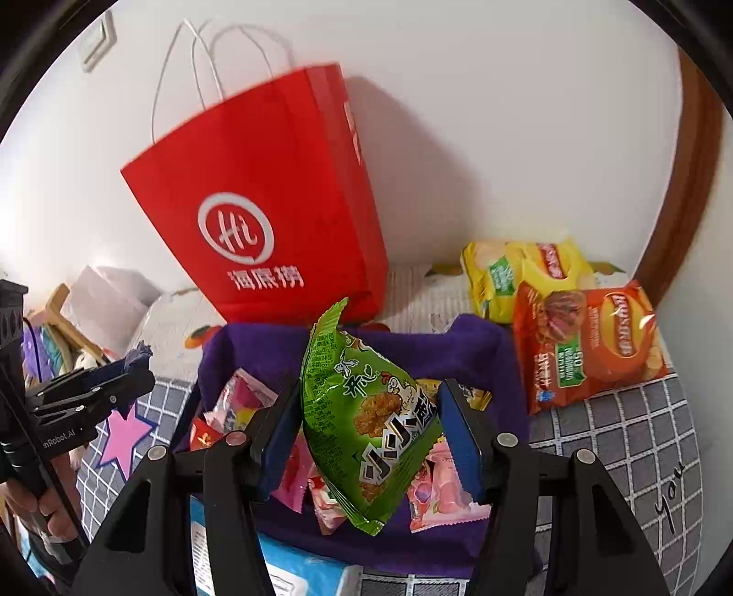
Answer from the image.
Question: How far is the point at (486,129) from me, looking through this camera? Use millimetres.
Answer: That's 239 millimetres.

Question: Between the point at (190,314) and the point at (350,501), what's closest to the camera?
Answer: The point at (350,501) is in front.

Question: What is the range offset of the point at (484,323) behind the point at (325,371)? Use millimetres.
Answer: By about 151 millimetres.

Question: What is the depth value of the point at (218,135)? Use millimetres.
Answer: Approximately 160 millimetres.

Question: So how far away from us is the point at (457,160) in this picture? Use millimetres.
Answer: Its depth is about 275 millimetres.

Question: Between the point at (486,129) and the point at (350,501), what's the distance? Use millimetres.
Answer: That's roughly 334 millimetres.

